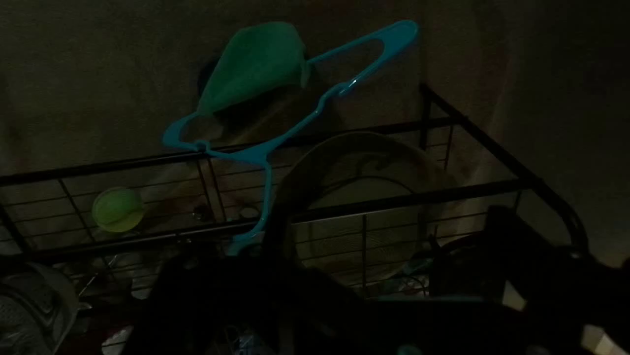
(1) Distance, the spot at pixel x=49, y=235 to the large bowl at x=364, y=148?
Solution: 63.6 centimeters
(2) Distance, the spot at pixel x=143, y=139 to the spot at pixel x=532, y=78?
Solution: 71.8 centimeters
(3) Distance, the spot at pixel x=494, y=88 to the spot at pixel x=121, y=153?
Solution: 69.0 centimeters
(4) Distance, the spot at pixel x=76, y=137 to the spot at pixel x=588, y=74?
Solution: 93.6 centimeters
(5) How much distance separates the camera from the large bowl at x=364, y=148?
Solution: 54.1 centimeters
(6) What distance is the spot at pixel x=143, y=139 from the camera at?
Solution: 62.9 centimeters
